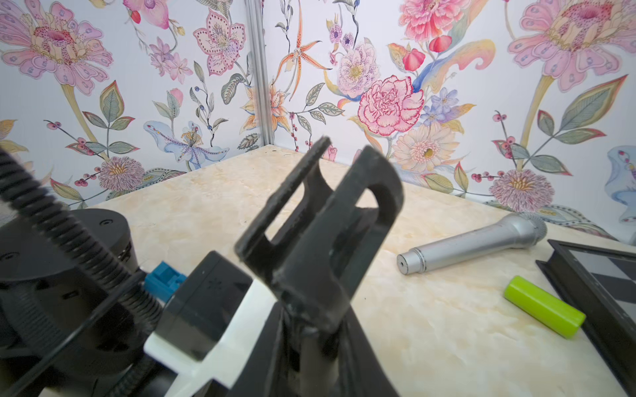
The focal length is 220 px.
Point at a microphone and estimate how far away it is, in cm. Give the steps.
Position in the image: (520, 230)
Opposite edges: (396, 260), (545, 224)
Span in the image = √((545 - 396)² + (260 - 224)²) = 153 px
Actual span ≈ 23.4 cm
Distance = focal length · actual span / span in the image = 220 · 23.4 / 153 = 33.6 cm
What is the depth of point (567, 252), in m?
0.295
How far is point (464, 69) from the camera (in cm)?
43.3
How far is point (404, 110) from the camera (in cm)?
52.5
